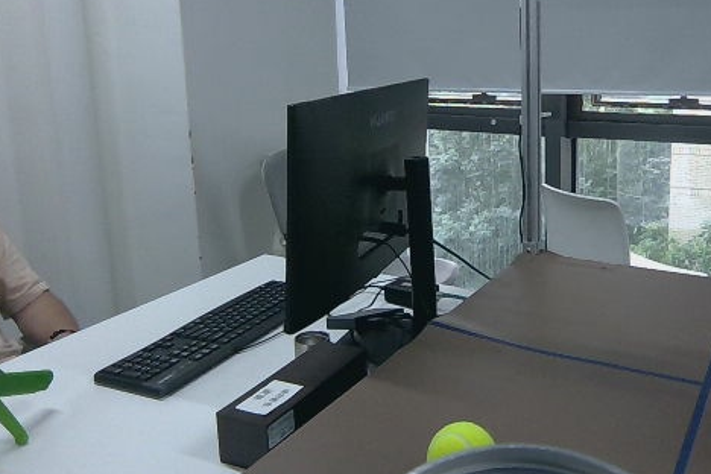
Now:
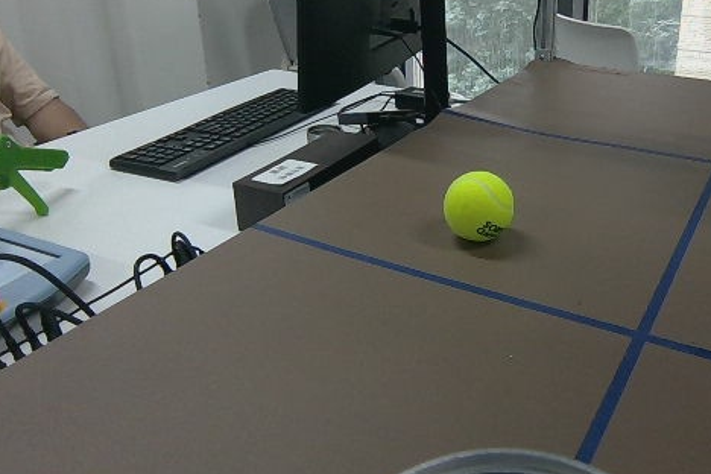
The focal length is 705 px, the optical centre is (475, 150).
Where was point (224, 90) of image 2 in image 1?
[214, 282]
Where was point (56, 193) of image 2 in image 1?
[38, 415]
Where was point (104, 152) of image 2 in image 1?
[89, 364]
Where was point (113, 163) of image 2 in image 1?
[97, 377]
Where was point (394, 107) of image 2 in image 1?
[383, 301]
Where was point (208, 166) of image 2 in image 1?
[194, 378]
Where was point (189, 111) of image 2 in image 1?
[178, 309]
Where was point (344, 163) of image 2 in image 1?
[330, 387]
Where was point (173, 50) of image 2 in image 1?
[167, 226]
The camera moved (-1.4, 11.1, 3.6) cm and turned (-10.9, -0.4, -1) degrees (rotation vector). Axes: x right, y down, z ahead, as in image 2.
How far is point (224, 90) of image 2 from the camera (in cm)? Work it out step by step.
Same point in image 1: (214, 282)
Lens distortion: small
Corrected for the turn = (214, 282) rotated by (10.9, 0.4, 1) degrees = (223, 142)
Shift in y = 142 - 90 = 52 px
Pixels from centre = 142 - 150 = -8 px
Depth = (focal length * move down - pixels from centre * move ahead) / shift = (705 * 11.1 - (-8) * 3.6) / 52 = (7825.5 - (-28.8)) / 52 = 7854.3 / 52 = 151.0 cm
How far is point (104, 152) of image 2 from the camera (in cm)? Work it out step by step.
Same point in image 1: (89, 364)
Lens distortion: small
Corrected for the turn = (89, 364) rotated by (10.9, 0.4, 1) degrees = (107, 217)
Shift in y = 217 - 152 = 65 px
Pixels from centre = 217 - 150 = 67 px
Depth = (focal length * move down - pixels from centre * move ahead) / shift = (705 * 11.1 - 67 * 3.6) / 65 = (7825.5 - 241.2) / 65 = 7584.3 / 65 = 116.7 cm
